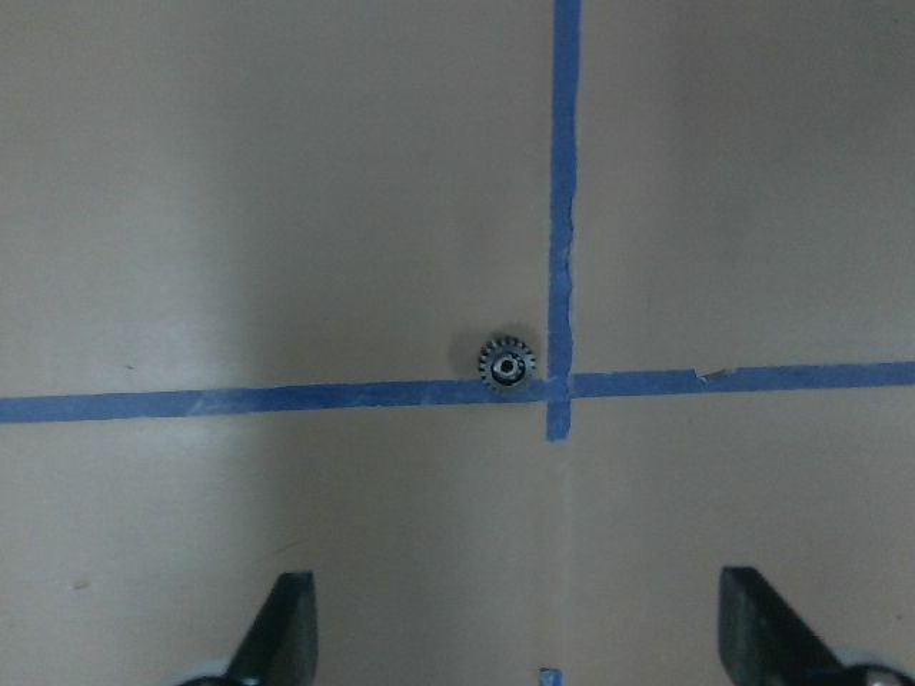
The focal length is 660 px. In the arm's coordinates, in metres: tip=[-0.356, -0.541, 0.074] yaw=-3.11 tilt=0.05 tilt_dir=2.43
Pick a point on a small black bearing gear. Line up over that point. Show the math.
Small black bearing gear: pixel (506, 360)
Where the gripper would land: (484, 451)
Offset right in the image: about 0.009 m
Offset up in the image: about 0.037 m
Image right, in the arm's axes = (cos(yaw), sin(yaw)) = (cos(-3.11), sin(-3.11)) = (-1.000, -0.032)
Image up, in the arm's axes = (-sin(yaw), cos(yaw)) = (0.032, -1.000)
Move = offset right * image right + offset up * image up = 0.009 * (-1.000, -0.032) + 0.037 * (0.032, -1.000) = (-0.008, -0.037) m
Target = tip + move = (-0.356, -0.541) + (-0.008, -0.037) = (-0.364, -0.578) m
Length of the move = sqrt((-0.008)^2 + (-0.037)^2) = 0.038 m
Lined up already (within 0.02 m)? 0.038 >= 0.02, so no
